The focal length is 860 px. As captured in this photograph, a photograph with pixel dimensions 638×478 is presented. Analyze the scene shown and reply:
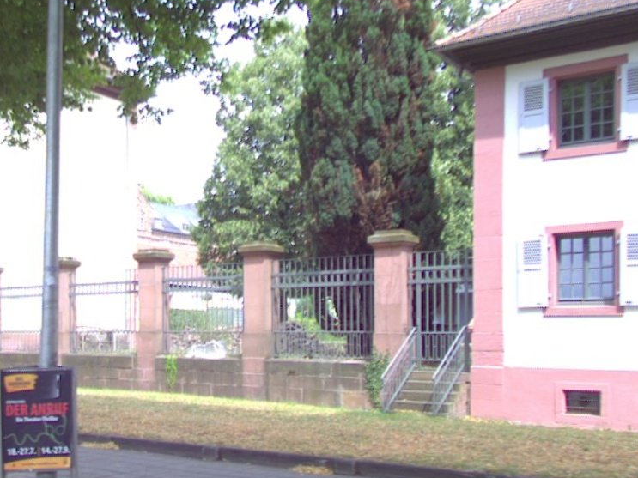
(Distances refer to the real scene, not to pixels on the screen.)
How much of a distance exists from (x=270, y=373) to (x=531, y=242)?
6.33 m

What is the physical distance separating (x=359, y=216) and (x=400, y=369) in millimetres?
3503

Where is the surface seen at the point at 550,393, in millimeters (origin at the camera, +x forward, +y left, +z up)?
(17306, -4240, -2860)

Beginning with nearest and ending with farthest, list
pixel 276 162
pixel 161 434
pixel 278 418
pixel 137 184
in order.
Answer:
1. pixel 161 434
2. pixel 278 418
3. pixel 137 184
4. pixel 276 162

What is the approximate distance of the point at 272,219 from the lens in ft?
132

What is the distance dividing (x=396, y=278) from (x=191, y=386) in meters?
5.96

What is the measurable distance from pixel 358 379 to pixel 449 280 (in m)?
2.78

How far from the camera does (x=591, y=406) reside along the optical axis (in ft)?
56.0

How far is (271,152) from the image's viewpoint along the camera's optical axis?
40257 millimetres

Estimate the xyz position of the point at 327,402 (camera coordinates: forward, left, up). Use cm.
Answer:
(1938, -17, -356)

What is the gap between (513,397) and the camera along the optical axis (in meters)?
17.6

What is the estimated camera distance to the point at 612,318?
56.0ft

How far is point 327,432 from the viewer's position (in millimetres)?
12311

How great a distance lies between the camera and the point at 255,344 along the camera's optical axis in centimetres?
2050

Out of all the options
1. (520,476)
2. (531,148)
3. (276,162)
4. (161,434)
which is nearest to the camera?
(520,476)

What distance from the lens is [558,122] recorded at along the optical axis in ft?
59.2

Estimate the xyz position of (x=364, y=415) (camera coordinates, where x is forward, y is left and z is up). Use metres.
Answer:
(16.61, -0.84, -3.26)

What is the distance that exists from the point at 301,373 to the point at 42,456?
10141 mm

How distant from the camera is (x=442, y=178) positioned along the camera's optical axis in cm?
2215

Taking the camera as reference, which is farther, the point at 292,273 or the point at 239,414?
the point at 292,273

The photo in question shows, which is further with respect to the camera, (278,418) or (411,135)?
(411,135)

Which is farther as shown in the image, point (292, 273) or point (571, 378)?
point (292, 273)

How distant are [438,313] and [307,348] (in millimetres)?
5880
